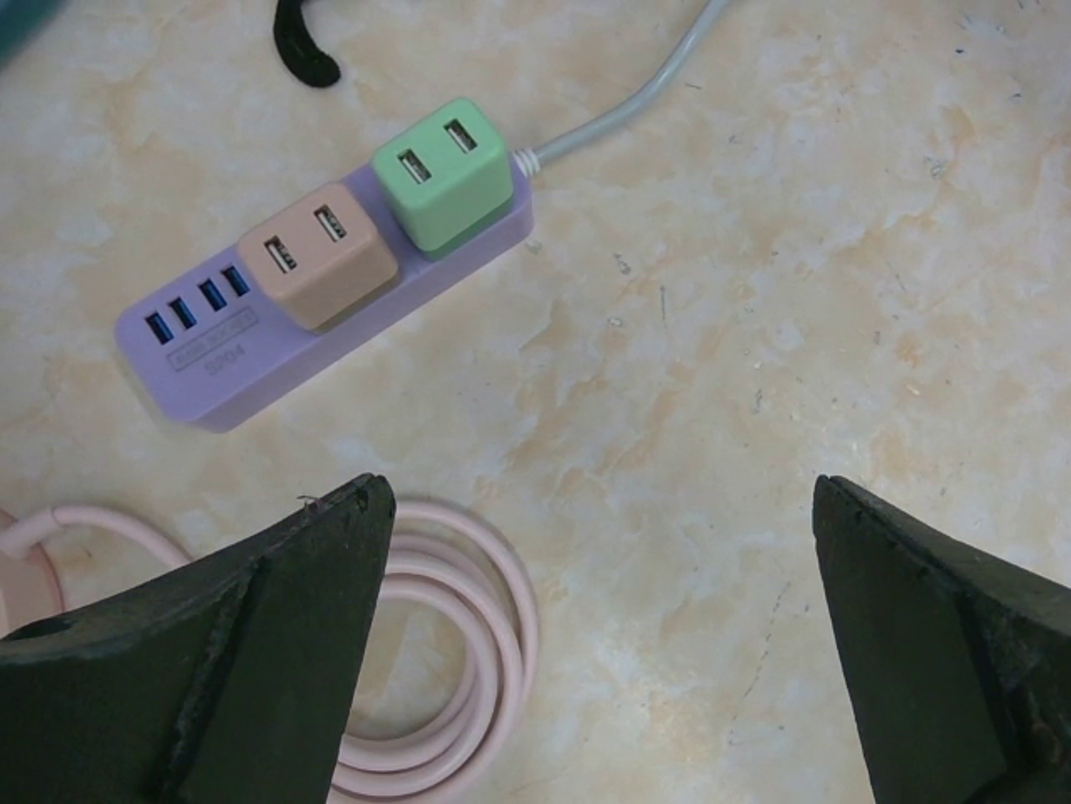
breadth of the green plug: 41mm.
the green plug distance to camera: 229mm.
